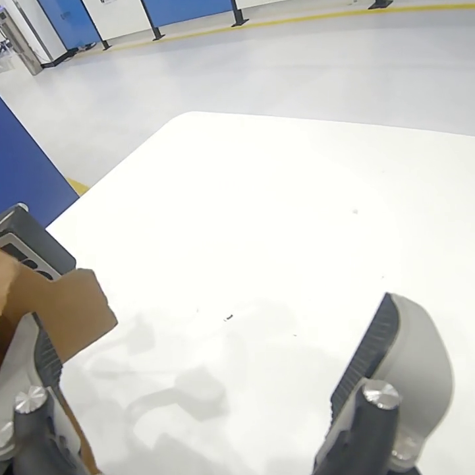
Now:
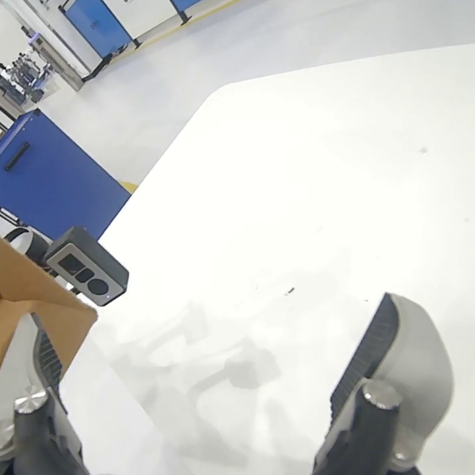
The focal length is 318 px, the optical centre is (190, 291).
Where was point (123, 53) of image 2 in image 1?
[90, 50]
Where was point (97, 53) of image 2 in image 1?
[62, 44]
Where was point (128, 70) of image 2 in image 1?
[92, 68]
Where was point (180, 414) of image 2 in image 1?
[116, 428]
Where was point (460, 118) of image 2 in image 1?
[396, 185]
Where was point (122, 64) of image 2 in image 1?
[86, 61]
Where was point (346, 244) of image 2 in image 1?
[292, 280]
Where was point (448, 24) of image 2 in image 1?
[386, 100]
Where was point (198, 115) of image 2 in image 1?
[164, 131]
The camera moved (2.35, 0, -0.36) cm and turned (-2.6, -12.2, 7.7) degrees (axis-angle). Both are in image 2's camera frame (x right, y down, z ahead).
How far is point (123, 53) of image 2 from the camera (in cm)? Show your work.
Match in image 1: (90, 50)
Lens distortion: too large to triangulate
Estimated depth ≈ 487.9 cm
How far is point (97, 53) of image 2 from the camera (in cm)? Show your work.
Match in image 1: (62, 44)
Lens distortion: too large to triangulate
Estimated depth ≈ 504.4 cm
